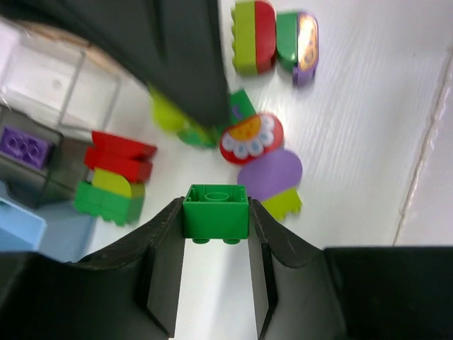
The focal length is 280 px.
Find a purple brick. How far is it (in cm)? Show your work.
Pixel: (25, 147)
Edges: (19, 162), (30, 135)
Apparent size = √((30 − 19)² + (162 − 135)²) = 29 px
True size ≈ 3.5 cm
Distance = focal length × true size ÷ apparent size = 280 × 3.5 ÷ 29 = 33.8 cm
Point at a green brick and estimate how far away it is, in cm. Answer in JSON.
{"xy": [216, 211], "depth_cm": 13.3}
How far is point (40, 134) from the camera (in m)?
0.33
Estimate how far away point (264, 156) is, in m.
0.26
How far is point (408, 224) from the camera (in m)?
0.26
